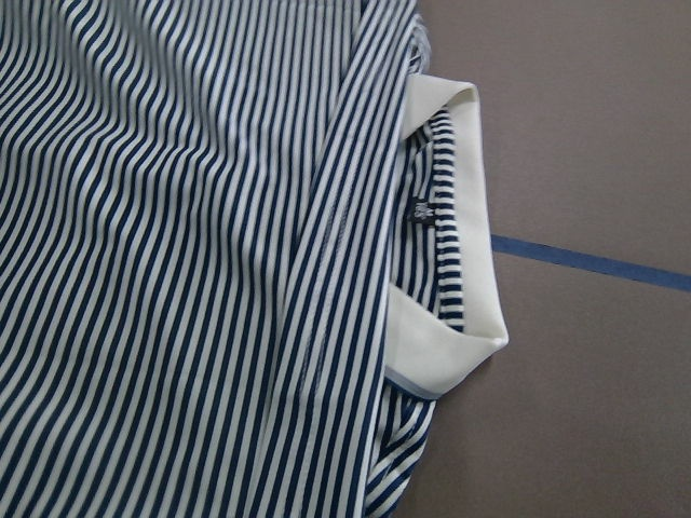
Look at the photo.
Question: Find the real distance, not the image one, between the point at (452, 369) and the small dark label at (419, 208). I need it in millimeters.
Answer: 84 millimeters

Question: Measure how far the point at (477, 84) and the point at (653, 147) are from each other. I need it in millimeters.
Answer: 115 millimeters

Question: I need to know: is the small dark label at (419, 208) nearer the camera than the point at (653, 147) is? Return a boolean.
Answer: True

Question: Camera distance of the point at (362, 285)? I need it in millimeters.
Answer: 231 millimeters

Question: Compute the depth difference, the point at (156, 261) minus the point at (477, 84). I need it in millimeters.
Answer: -83 millimeters

